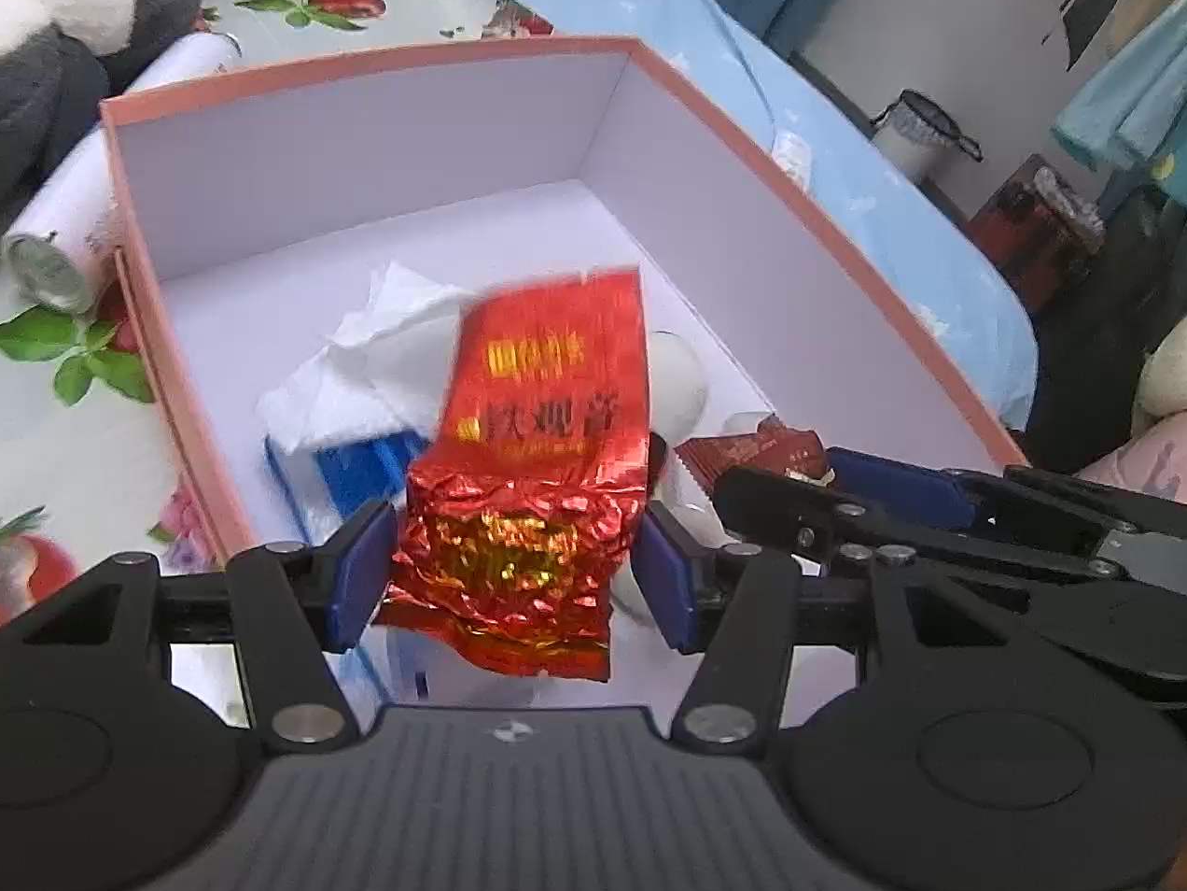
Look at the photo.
Would the crinkled red foil tea packet go between two walls 100 millimeters apart?
Answer: Yes.
What's the depth of the open pink cardboard box in this frame? (in millimeters) Just the number.
Answer: 309
how far is it the crinkled red foil tea packet at (x=533, y=487) to the open pink cardboard box at (x=370, y=66)
(in millimeters) Just the number.
Answer: 246
